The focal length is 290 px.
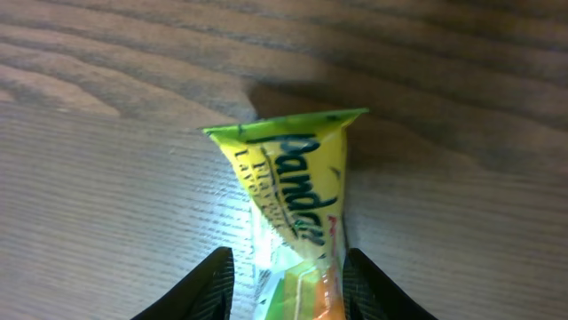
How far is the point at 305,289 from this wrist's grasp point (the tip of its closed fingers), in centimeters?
1.8

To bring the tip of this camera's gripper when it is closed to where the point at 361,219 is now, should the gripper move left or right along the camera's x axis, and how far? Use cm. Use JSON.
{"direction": "right", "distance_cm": 3.5}

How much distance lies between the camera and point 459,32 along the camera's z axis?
109 millimetres

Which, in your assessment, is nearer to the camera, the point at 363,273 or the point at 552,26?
the point at 363,273

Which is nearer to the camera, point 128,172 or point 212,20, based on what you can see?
point 212,20

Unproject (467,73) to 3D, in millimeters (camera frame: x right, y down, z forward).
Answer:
(70, -34, 111)

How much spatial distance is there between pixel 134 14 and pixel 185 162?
0.228 feet

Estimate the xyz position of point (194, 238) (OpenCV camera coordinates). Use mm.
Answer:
(-46, 39, 145)

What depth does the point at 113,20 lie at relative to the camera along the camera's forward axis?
0.425 feet

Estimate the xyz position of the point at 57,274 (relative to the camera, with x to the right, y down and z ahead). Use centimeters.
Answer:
(-13.2, 6.5, 16.3)

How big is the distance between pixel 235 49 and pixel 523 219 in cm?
14.0

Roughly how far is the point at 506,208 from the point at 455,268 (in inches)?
1.32

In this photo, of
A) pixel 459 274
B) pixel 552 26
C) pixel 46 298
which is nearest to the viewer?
pixel 552 26

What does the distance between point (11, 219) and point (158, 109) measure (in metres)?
0.114

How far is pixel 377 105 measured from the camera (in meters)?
0.119

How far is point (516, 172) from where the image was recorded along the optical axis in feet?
0.379

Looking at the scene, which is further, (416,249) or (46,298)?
(46,298)

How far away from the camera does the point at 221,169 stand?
0.135 m

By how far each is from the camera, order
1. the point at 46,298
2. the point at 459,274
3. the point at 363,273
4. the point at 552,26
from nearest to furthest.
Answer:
the point at 363,273 → the point at 552,26 → the point at 459,274 → the point at 46,298

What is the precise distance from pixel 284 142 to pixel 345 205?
57 mm

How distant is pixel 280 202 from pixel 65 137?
125 millimetres

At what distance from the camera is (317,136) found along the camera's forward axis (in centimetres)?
8.8

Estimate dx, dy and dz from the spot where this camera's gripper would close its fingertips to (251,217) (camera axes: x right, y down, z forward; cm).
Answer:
(-1.6, -0.7, 4.2)

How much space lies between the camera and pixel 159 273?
0.152m

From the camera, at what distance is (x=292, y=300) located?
4.16 inches

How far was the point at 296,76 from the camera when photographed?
0.399 feet

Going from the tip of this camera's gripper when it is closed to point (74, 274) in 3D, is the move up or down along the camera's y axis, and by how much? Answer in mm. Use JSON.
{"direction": "down", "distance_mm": 31}
